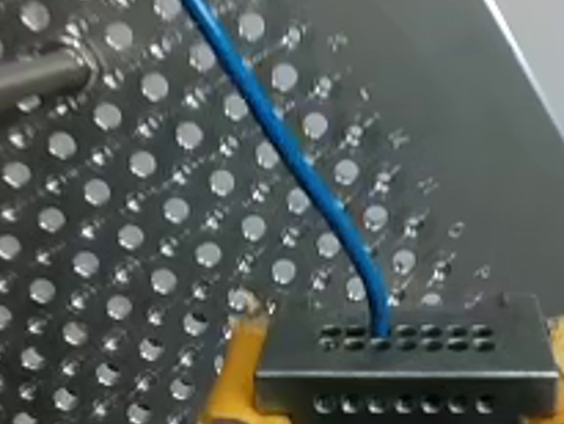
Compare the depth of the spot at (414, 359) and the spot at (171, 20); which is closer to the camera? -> The spot at (414, 359).
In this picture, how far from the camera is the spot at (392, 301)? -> 12.0 inches.
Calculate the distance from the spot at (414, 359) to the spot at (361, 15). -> 7.5 inches.
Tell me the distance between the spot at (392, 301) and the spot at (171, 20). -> 4.9 inches.
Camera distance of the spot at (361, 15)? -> 11.0 inches.
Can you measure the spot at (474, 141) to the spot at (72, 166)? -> 5.6 inches.
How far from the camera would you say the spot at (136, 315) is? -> 12.6 inches.
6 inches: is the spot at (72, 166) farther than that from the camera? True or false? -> True.
